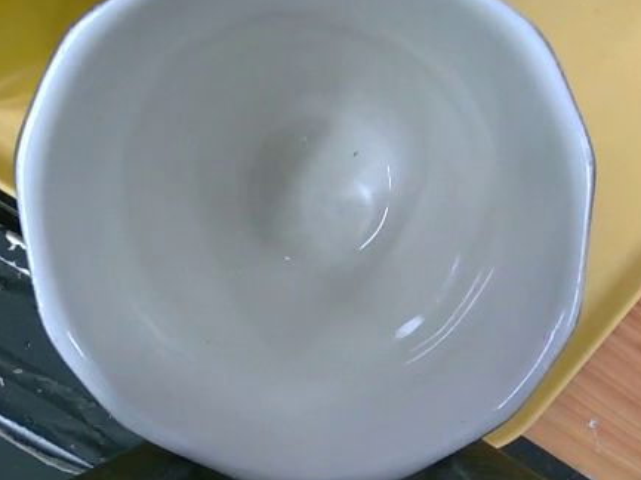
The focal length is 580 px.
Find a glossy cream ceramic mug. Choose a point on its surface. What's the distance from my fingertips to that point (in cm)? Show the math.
Where the fingertips would meet: at (324, 398), depth: about 14.9 cm
Glossy cream ceramic mug: at (305, 185), depth: about 11.0 cm
Forward = object depth - fingertip depth = 11.0 - 14.9 = -3.9 cm
Right of the fingertips: about -0.2 cm
Down from the fingertips: about -4.5 cm
Straight-line distance = sqrt(forward^2 + right^2 + down^2) = sqrt((-3.9)^2 + (-0.2)^2 + (-4.5)^2) = 6.0 cm
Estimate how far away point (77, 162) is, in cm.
8.5
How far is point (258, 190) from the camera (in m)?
0.108
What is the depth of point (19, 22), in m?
0.126
